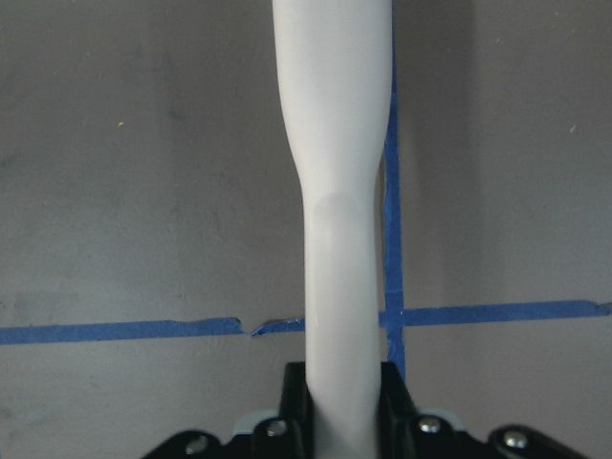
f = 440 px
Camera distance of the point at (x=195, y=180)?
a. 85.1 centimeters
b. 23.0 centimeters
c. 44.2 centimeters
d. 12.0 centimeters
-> b.
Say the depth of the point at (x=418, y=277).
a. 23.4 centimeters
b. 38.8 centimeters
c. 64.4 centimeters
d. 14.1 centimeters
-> a.
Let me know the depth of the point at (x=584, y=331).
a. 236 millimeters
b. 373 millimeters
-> a.
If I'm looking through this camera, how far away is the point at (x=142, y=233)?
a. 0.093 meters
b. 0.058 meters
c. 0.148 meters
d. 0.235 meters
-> d.
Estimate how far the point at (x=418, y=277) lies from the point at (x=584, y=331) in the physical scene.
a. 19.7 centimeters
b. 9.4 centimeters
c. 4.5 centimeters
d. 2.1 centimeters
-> b.
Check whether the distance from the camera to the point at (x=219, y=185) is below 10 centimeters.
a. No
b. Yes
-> a.
